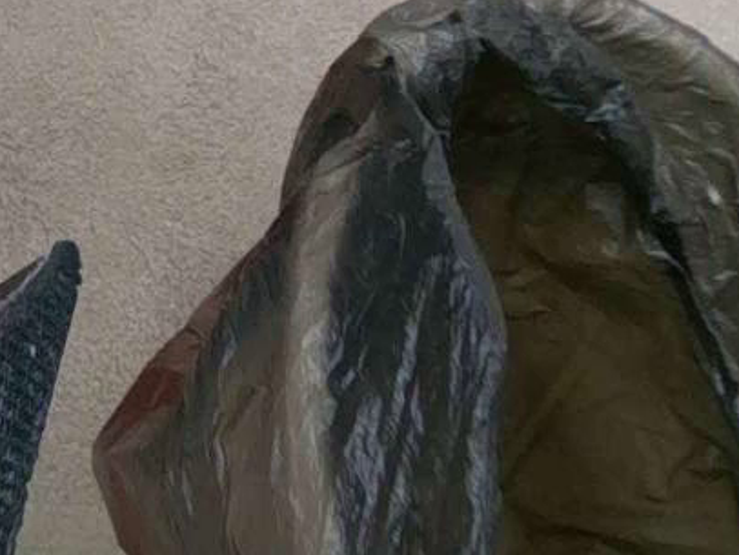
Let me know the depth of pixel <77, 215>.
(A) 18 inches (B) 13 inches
(A) 18 inches
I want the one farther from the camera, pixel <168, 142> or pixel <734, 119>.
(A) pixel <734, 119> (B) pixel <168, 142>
(B) pixel <168, 142>
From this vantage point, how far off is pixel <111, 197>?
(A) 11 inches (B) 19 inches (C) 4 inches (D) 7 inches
(B) 19 inches
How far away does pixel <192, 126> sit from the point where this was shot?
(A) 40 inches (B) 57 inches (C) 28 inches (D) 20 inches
(D) 20 inches
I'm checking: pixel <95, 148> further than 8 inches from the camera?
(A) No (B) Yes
(B) Yes
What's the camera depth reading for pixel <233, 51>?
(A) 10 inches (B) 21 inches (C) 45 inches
(B) 21 inches
